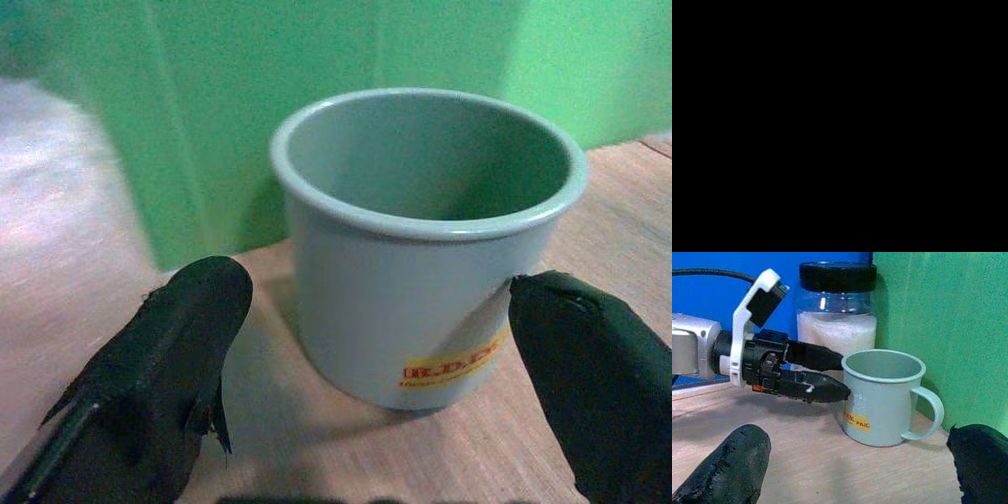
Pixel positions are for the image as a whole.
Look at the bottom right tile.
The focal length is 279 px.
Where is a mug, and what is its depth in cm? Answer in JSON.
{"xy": [886, 400], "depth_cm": 26.0}
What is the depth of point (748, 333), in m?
0.27
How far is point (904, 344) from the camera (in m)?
0.35
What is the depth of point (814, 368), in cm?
34.2
